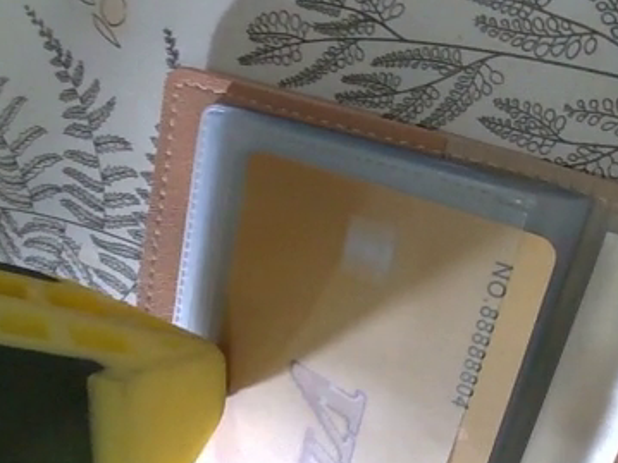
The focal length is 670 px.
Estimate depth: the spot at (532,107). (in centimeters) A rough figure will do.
~11 cm.

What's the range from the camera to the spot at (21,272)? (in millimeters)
~125 mm.

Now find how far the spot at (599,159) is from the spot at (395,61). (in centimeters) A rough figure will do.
~4 cm.

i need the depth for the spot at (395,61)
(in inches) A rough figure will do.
~5 in.

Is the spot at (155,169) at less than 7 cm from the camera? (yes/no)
No.

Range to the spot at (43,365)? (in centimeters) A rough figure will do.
~9 cm.

